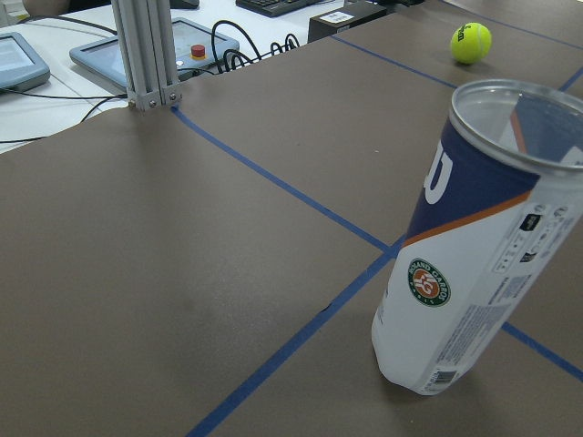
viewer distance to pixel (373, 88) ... 67 cm
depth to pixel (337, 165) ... 52 cm
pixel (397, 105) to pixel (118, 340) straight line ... 51 cm
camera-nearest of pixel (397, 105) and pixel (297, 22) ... pixel (397, 105)
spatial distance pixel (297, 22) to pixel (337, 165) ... 80 cm
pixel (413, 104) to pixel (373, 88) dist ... 7 cm
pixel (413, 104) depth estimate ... 65 cm
